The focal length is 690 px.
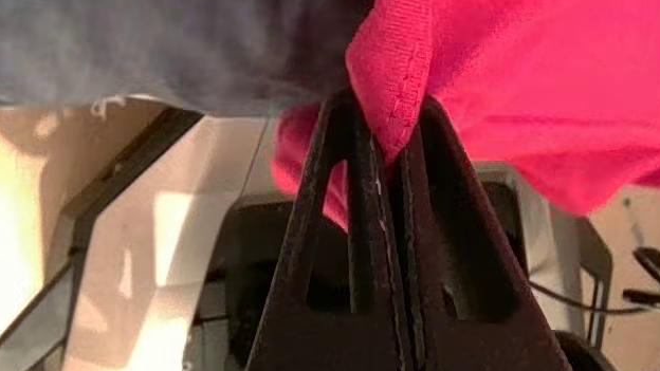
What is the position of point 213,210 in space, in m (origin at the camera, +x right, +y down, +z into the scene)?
(-0.083, 0.018, 0.493)

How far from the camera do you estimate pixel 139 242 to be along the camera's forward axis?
19.10 inches

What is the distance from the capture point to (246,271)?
0.559 meters

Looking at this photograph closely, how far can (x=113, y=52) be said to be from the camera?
167 millimetres

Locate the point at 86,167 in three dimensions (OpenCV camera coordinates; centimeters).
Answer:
(-24.3, -1.8, 68.1)

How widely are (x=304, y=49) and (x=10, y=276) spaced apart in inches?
24.11

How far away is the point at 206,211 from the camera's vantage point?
1.612ft

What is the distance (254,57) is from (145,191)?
0.316 metres

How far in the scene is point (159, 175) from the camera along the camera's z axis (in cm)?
47.7

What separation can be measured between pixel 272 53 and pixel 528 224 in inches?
18.87

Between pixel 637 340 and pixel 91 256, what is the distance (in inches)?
35.26

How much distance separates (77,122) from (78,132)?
0.011m

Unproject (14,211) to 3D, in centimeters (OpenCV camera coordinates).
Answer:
(-30.9, 2.6, 67.0)

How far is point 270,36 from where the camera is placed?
0.563ft

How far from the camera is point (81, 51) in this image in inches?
6.44

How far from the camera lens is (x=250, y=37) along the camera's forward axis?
0.171 m

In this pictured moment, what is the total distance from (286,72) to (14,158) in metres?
0.540

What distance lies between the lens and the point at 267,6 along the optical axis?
0.160m
